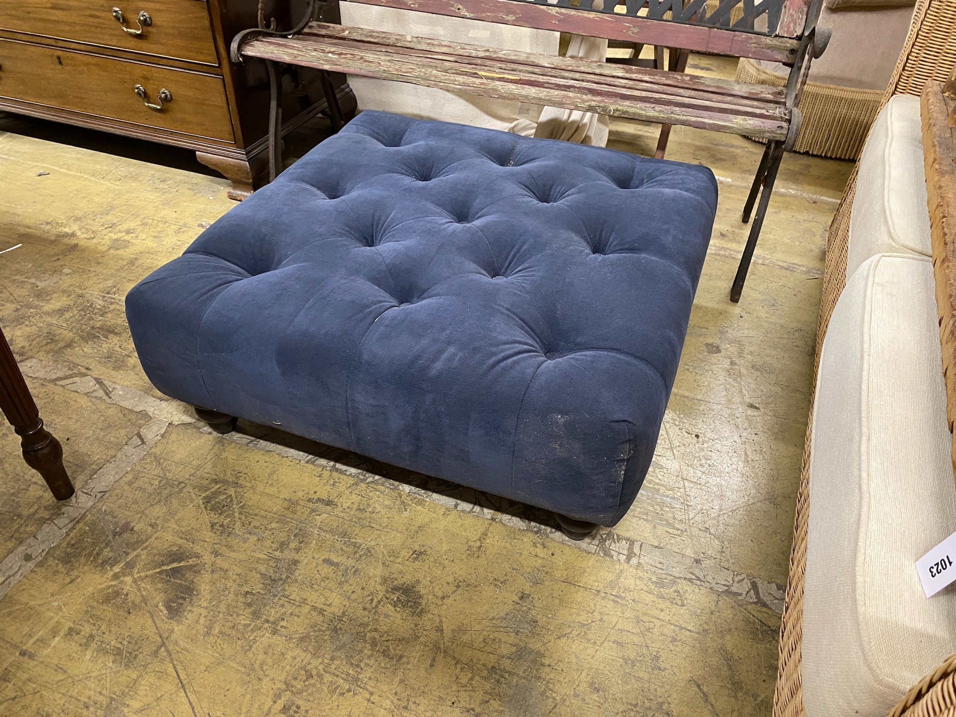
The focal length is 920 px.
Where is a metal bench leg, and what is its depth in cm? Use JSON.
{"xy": [757, 218], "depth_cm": 214.9}
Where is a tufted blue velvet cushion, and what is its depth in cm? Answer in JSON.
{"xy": [447, 308], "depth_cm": 160.2}
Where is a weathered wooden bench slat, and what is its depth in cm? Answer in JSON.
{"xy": [526, 83], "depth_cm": 220.4}
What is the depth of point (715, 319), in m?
2.192
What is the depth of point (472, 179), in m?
1.930
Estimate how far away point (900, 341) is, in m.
1.392
